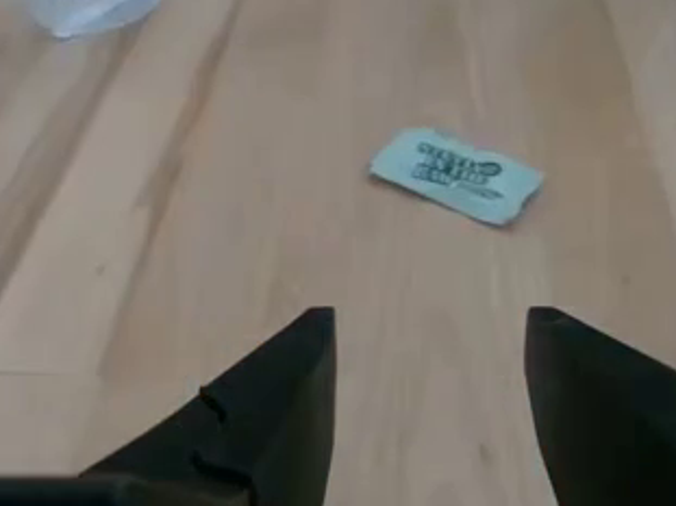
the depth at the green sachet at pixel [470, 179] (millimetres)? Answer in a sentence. The camera is separated from the green sachet at pixel [470, 179] by 267 mm.
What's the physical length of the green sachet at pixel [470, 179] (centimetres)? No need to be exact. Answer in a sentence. The estimate for the length of the green sachet at pixel [470, 179] is 6 cm.
